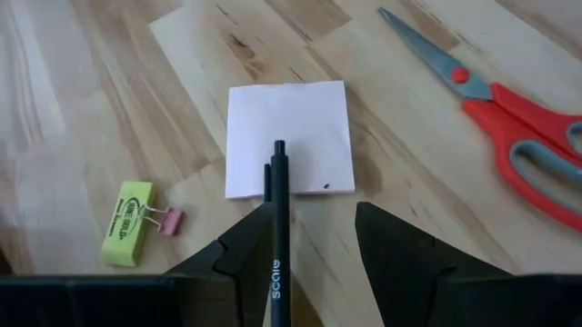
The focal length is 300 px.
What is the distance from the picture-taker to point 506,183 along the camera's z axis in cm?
16.3

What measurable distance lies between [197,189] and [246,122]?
0.172ft

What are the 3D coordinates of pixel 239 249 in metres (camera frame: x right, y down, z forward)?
(-0.012, 0.020, 0.069)

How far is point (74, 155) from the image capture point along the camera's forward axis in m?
0.203

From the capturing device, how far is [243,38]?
224 mm

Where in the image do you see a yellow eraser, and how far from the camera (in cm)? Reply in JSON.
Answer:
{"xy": [127, 222], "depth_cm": 17.3}

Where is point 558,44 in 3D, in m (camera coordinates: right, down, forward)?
(0.174, -0.080, 0.191)

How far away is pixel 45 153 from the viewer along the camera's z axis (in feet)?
0.677

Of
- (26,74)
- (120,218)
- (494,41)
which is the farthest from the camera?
(26,74)

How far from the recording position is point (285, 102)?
0.191 metres

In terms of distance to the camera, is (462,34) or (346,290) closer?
(346,290)

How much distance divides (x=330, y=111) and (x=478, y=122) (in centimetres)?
8.8

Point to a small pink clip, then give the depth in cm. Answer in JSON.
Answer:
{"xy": [171, 219], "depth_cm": 17.4}

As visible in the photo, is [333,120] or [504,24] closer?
[333,120]

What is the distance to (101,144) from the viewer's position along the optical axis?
204 millimetres

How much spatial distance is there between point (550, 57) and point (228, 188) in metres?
0.222

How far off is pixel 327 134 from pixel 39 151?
20.4cm

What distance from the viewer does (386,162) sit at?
176 millimetres

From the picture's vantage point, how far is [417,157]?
175mm

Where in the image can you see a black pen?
[276,226]
